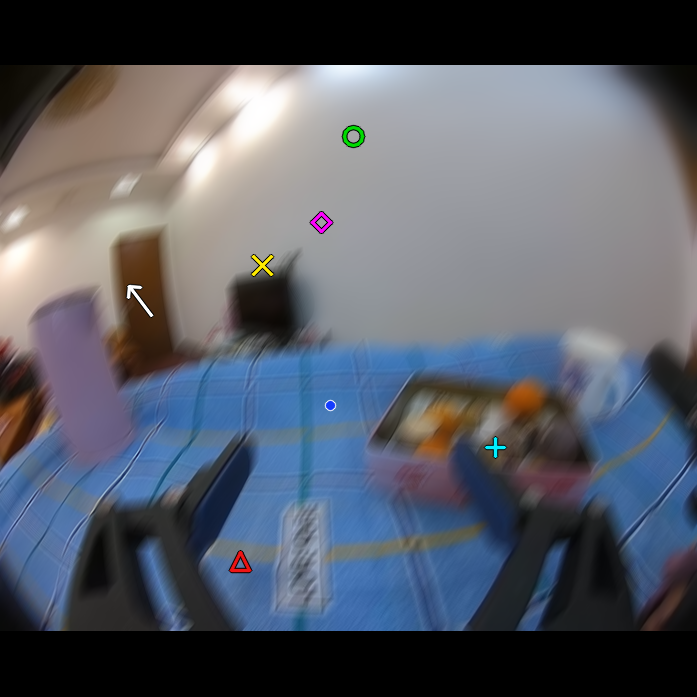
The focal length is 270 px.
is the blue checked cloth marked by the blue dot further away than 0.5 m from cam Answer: no
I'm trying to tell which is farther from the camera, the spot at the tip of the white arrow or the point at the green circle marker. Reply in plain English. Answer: The spot at the tip of the white arrow is deeper.
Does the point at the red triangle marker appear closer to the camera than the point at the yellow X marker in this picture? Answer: yes
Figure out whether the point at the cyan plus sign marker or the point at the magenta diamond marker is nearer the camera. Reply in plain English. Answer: Looks like the point at the cyan plus sign marker.
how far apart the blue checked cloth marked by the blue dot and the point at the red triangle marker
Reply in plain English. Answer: roughly 0.22 m
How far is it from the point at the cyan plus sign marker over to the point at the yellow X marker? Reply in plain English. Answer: Estimated: 2.18 m.
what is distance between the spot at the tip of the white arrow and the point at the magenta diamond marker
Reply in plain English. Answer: The distance is about 3.58 m.
